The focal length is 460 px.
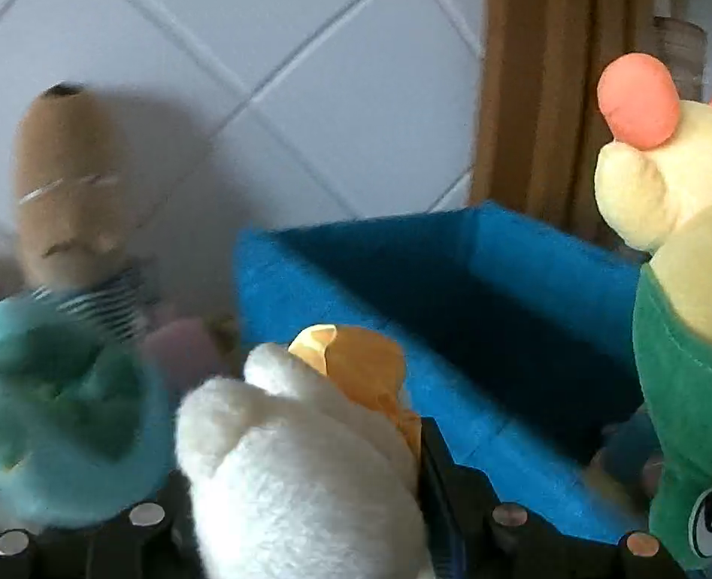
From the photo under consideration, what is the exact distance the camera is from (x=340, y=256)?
58.5 cm

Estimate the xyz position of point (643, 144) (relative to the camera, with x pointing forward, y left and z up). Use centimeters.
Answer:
(13.7, -10.4, 5.2)

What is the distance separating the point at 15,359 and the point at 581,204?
3.459 feet

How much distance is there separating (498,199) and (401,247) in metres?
0.344

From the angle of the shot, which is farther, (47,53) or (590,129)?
(590,129)

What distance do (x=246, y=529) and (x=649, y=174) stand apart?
0.527 ft

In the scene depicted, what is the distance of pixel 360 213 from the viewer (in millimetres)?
883

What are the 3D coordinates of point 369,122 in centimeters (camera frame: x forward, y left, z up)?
(81.1, -2.8, 30.7)

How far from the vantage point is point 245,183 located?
2.493 ft

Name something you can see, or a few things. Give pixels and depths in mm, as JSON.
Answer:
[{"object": "tall brown plush", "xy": [70, 198], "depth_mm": 493}, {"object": "blue fabric container", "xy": [475, 283], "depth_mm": 724}, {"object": "teal plush", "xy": [54, 402], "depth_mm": 348}, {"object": "white plush toy", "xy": [302, 522], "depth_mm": 67}]

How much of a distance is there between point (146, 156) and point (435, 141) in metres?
0.547

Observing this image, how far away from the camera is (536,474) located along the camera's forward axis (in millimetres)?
208

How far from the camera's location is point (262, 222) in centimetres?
80.3

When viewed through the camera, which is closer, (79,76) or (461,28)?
(79,76)

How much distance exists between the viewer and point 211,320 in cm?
69.0

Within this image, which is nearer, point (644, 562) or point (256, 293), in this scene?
point (644, 562)

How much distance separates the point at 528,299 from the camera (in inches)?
25.33

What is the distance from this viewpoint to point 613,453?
44.4cm
